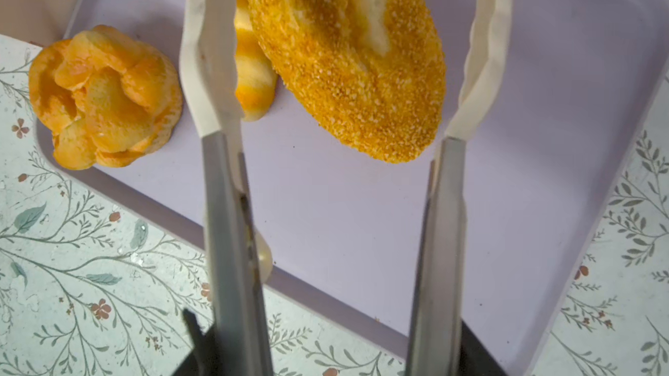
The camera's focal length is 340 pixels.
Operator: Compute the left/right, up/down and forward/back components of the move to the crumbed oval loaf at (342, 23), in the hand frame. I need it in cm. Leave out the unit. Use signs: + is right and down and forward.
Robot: +0.3, -6.0, +11.3
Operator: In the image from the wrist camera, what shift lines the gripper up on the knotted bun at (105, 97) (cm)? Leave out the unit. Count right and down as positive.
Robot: -13.9, -1.8
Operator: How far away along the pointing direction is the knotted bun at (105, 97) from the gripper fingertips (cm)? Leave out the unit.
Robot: 13.3
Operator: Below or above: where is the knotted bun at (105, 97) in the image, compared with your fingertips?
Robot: above
